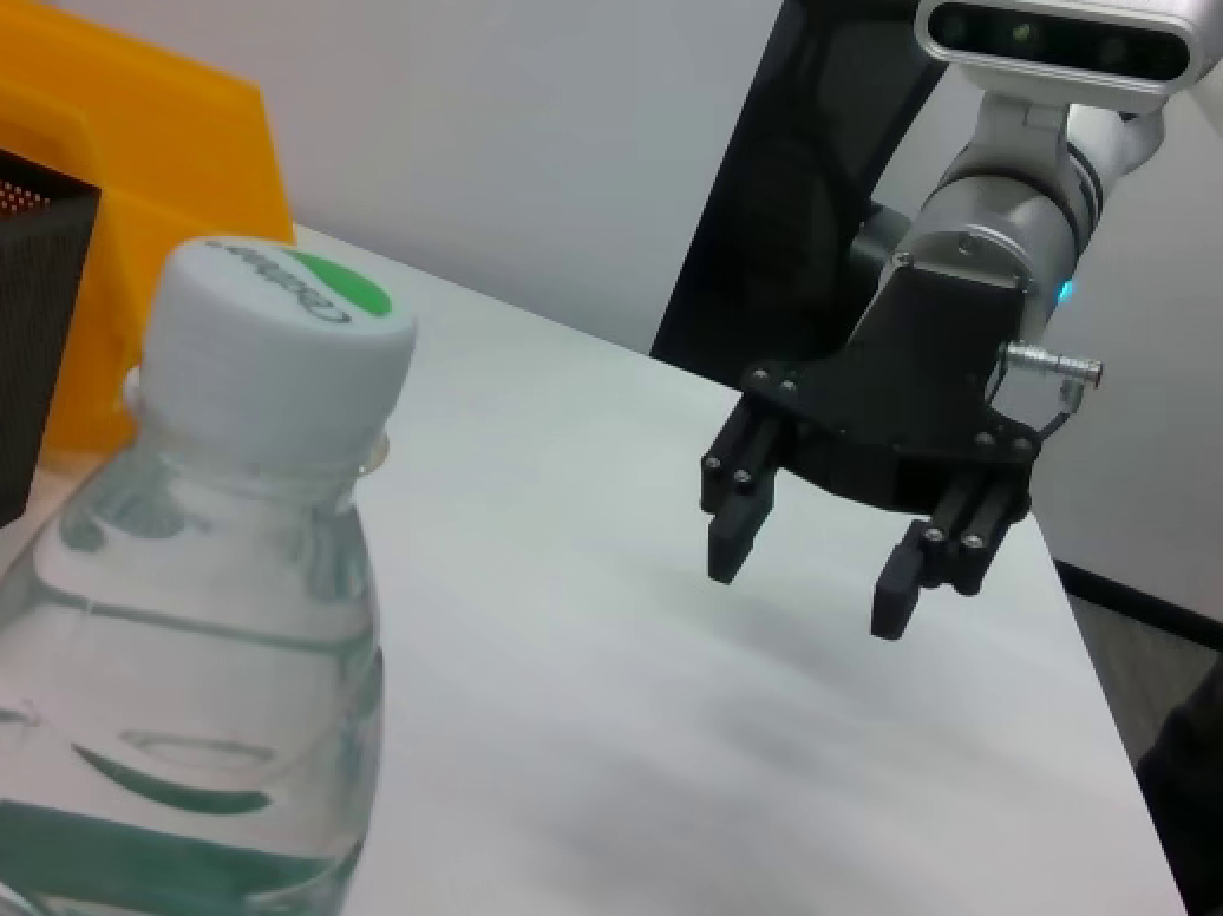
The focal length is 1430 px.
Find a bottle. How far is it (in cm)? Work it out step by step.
Pixel: (154, 733)
Edge pixels: (14, 565), (375, 637)
Span in pixels = √((375 - 14)² + (637 - 565)²) = 368 px
True span ≈ 4.7 cm
Depth = focal length · true span / span in pixels = 1430 · 4.7 / 368 = 18.3 cm
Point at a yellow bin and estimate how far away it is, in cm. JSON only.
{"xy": [208, 138], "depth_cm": 57.2}
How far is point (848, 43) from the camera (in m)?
2.030
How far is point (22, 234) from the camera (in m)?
0.381
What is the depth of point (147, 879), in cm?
17.2
